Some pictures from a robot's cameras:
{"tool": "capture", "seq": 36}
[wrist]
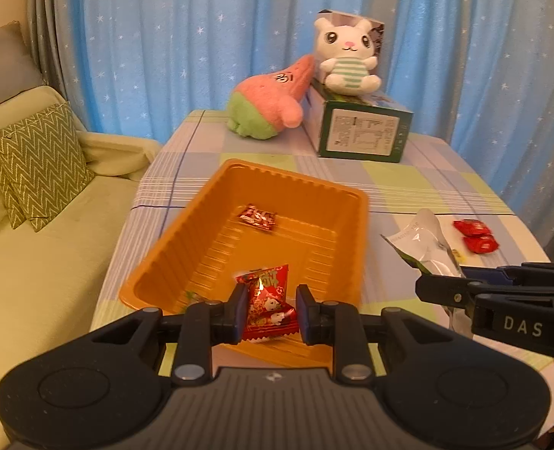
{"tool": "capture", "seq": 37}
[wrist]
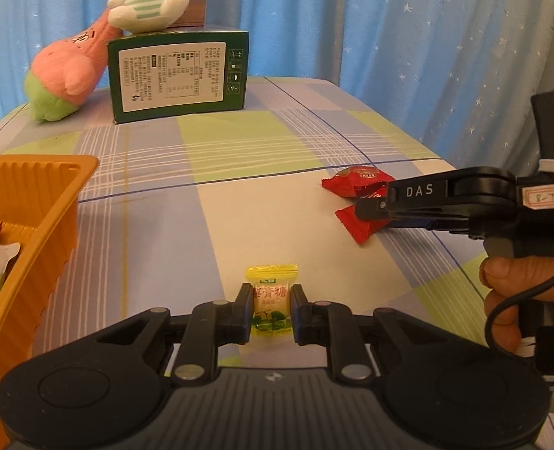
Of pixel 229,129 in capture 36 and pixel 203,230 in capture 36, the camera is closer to pixel 203,230 in capture 36.
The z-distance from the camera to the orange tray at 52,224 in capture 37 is 12.8 centimetres.
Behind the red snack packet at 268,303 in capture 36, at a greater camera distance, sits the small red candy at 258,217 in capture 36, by 25.7 centimetres.
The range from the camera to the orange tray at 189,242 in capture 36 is 32.2 centimetres.
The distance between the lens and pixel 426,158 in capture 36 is 66.0 centimetres.
